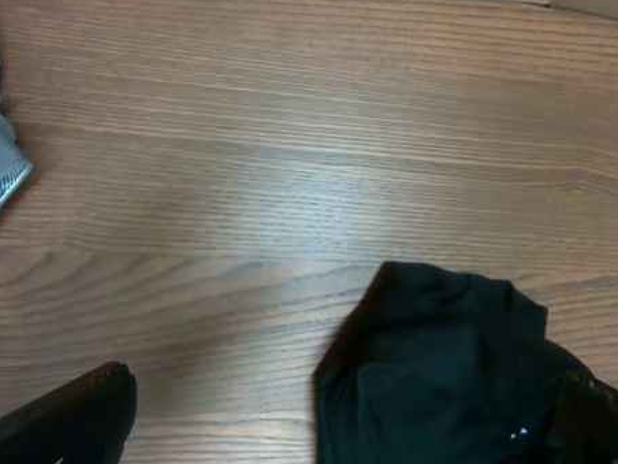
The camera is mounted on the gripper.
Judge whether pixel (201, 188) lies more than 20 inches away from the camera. No.
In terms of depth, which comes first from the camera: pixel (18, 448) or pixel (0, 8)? Pixel (18, 448) is the nearer one.
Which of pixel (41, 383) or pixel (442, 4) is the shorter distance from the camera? pixel (41, 383)
